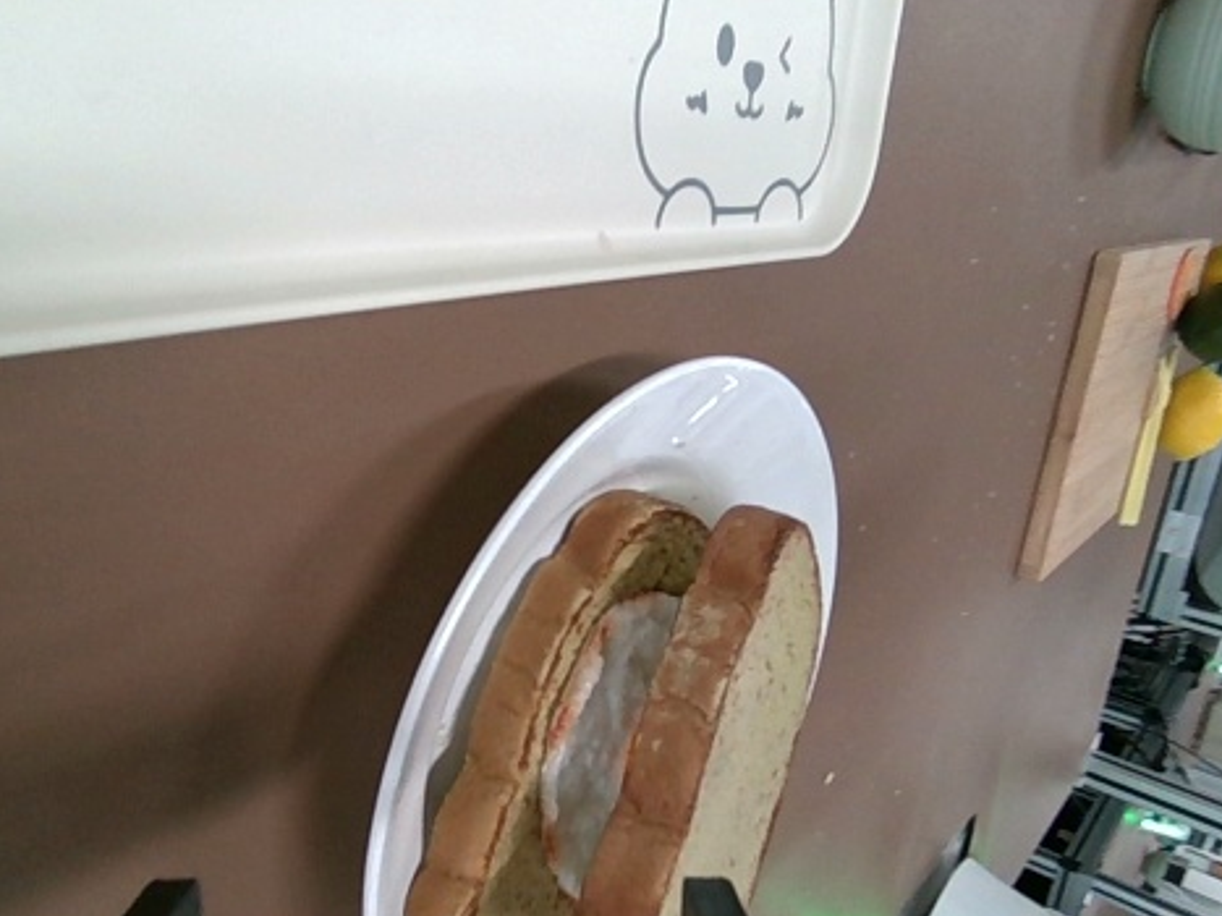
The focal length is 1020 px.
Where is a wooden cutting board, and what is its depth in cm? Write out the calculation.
Pixel: (1139, 286)
Endpoints: (1042, 580), (1154, 245)
Apparent size = sqrt((1154 - 1042)^2 + (580 - 245)^2) = 353 px
Real size: about 25.0 cm
Distance from the camera = focal length * real size / apparent size = 1020 * 25.0 / 353 = 72.2 cm
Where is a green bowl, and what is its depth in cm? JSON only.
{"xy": [1215, 48], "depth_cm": 58.6}
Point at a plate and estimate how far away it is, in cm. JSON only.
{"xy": [710, 435], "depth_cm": 29.5}
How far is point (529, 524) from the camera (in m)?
0.236
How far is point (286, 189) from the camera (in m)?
0.188
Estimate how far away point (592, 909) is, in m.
0.229
